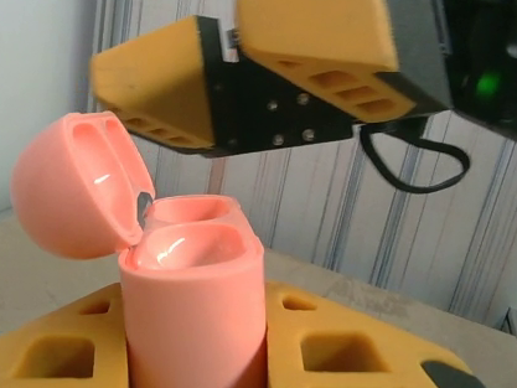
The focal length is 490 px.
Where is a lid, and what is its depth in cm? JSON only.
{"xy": [82, 191], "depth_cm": 6.2}
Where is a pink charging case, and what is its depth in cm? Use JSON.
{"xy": [190, 251], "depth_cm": 7.0}
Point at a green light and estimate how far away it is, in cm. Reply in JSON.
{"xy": [487, 86], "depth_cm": 24.7}
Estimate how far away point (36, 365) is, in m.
0.067
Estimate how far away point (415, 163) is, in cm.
70.8
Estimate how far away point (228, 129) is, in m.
0.218
